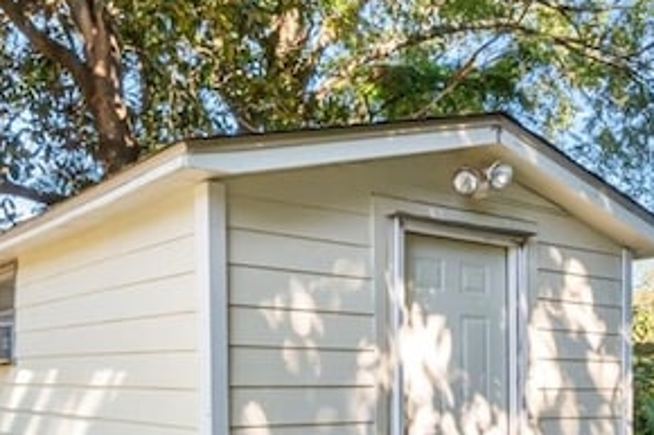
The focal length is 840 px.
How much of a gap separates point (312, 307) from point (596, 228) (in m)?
2.35

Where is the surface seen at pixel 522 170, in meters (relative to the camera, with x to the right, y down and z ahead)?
(1.17, -0.27, 5.16)

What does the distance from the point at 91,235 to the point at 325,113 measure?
4.51 metres

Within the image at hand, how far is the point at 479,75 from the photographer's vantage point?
1007cm

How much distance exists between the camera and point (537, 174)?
5140mm

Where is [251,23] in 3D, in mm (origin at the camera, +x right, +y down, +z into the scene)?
(-703, -1766, 7991)

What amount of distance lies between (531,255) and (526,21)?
5.48m

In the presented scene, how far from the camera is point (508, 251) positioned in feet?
17.1

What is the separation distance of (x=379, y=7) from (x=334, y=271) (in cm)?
696

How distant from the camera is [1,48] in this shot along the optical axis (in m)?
9.24

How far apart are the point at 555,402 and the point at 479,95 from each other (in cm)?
545

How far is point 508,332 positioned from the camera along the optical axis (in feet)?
16.8

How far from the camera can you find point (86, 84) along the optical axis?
27.7ft

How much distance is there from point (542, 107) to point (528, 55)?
36.9 inches

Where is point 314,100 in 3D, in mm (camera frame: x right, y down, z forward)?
(-141, -1246, 9305)

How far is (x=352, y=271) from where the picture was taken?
4.46 metres

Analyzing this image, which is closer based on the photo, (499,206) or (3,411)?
(499,206)

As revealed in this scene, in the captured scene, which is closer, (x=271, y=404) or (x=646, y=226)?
(x=271, y=404)

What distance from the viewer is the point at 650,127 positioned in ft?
32.4

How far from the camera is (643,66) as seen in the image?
9505mm

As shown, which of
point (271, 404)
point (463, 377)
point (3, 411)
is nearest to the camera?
point (271, 404)

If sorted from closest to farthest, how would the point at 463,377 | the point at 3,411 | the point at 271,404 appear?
the point at 271,404 < the point at 463,377 < the point at 3,411
